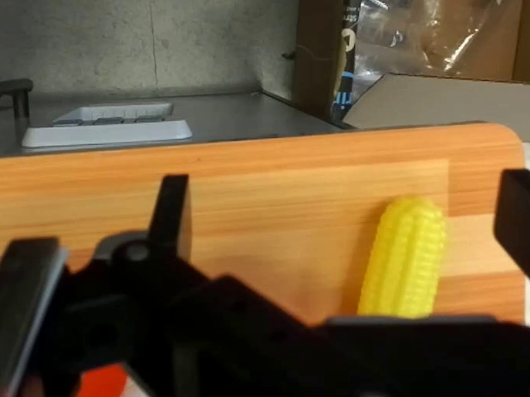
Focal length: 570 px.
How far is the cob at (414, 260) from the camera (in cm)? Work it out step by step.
True span: about 3.3 cm
Edges: (370, 251), (441, 267)
Span in the image = sqrt((441 - 370)^2 + (267 - 251)^2) = 73 px
Distance = focal length * true span / span in the image = 570 * 3.3 / 73 = 25.8 cm
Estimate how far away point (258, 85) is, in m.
0.81
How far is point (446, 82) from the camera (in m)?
0.51
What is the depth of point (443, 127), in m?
0.29
